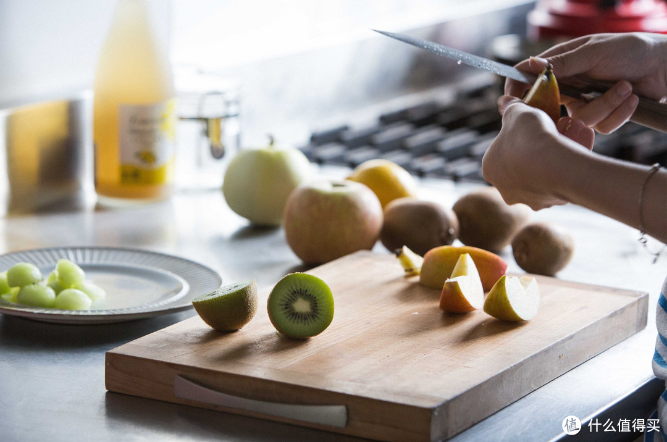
- What's the actual width across the green apple @ (331, 220)? Say it as you would aloud.
- Nine centimetres
- Give me the range from the camera to the green apple @ (331, 220). Say it as you would aloud.
- One hundred eleven centimetres
- For a two-finger grasp, how wide is the apple wedge @ (463, 288)? Say it as you would aloud.
- Three centimetres
